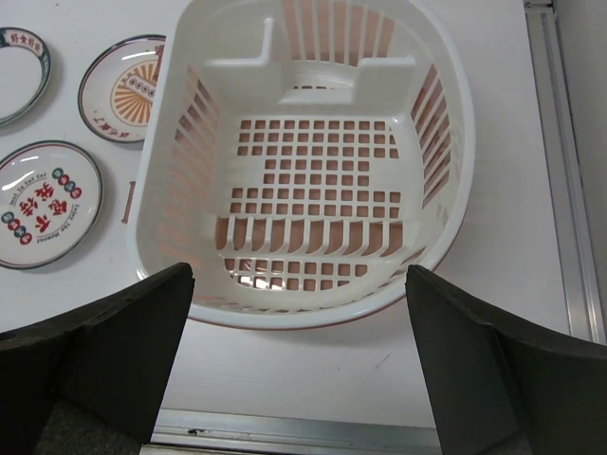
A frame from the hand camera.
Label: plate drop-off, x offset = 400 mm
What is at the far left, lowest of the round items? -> It is a white plate with red Chinese characters and a dark rim.
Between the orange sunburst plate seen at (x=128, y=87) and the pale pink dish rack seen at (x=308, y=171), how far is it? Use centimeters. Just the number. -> 34
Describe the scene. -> A pale plastic dish rack sits empty on a white surface, with three round patterned dishes to its left. Metal strips run along the right and bottom edges of the surface. Two dark gripper fingers reach in from the bottom.
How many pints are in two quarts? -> There are four pints in two quarts.
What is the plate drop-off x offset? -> 400 mm
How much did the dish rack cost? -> Can't tell from the photo.
